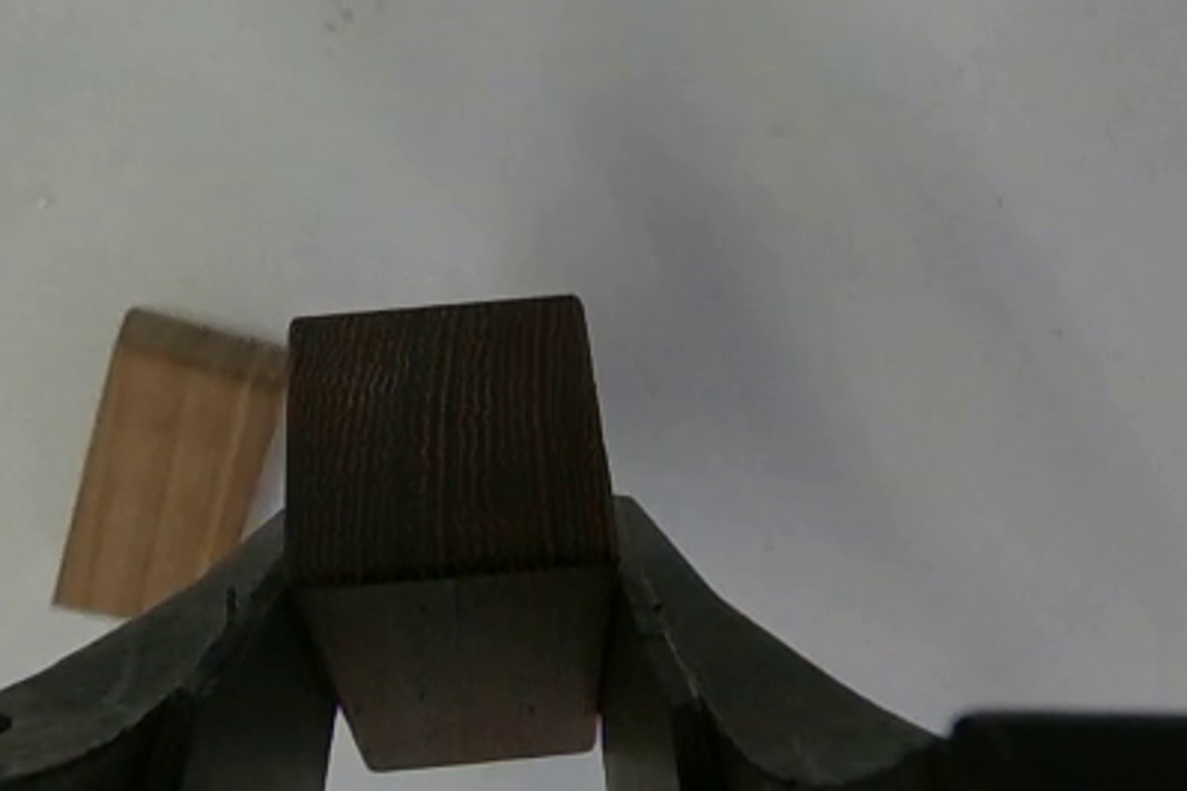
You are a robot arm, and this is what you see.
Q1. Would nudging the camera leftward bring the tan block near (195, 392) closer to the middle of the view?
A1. Yes.

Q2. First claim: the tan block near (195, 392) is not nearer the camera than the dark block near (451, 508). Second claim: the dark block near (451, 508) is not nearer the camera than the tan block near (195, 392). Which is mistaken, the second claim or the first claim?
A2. The second claim.

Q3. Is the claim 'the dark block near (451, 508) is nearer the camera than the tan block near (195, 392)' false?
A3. No.

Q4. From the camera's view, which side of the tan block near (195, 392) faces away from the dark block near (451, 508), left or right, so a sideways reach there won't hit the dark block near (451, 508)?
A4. Left.

